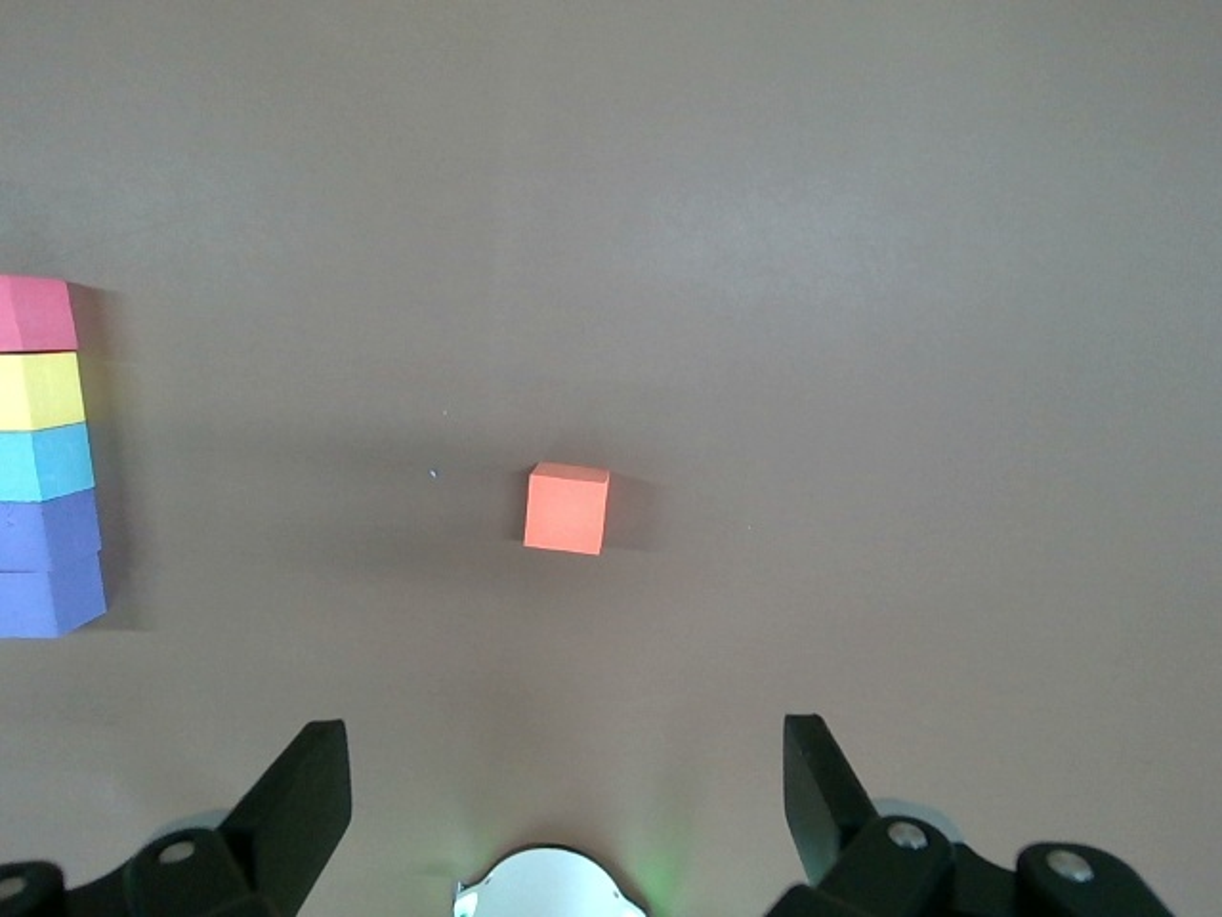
Query: in this photo, which way does the orange cube at column 566, row 505 have to slide to end up at the yellow block at column 41, row 383: right or left?
Result: left
Query: Reply with right or left: which side of the hot-pink block at column 35, row 310 is the orange cube at column 566, row 505 on in the image?
Result: right
Query: Moving the orange cube at column 566, row 505 toward the hot-pink block at column 35, row 310: up or down, as seen in the picture?
Result: up
